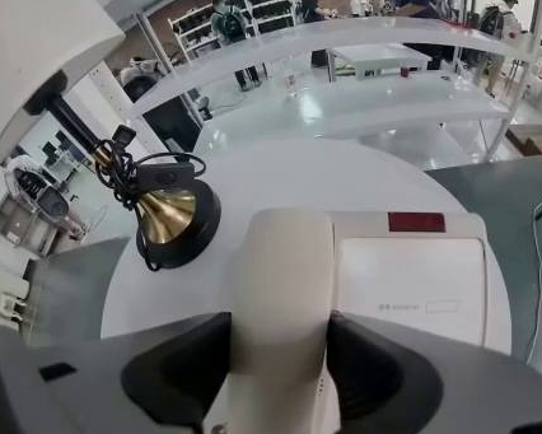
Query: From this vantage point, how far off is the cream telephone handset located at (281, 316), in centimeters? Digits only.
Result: 8.4
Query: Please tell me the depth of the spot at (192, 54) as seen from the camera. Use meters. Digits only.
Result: 4.066
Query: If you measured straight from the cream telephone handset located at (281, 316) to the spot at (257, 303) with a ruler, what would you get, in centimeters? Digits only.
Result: 1.3
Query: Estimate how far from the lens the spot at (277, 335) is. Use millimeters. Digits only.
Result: 82
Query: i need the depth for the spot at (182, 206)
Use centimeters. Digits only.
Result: 21.1
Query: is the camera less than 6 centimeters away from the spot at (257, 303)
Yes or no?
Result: No.
